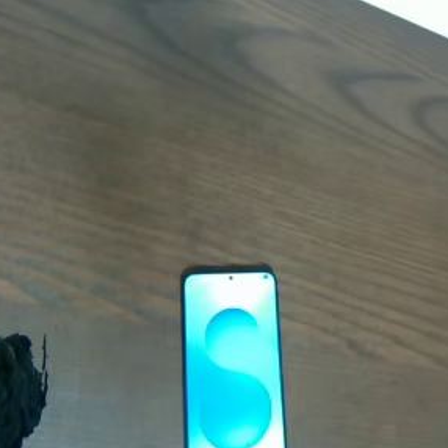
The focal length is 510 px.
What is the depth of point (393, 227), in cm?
47.0
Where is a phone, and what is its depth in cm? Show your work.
Position in the image: (231, 337)
Opposite edges: (184, 377), (281, 375)
Size in the image = √((281 − 184)² + (377 − 375)²) = 97 px
Physical size ≈ 7.3 cm
Distance from the camera = focal length × physical size ÷ size in the image = 510 × 7.3 ÷ 97 = 38.4 cm
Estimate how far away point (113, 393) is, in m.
0.348
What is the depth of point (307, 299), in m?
0.420
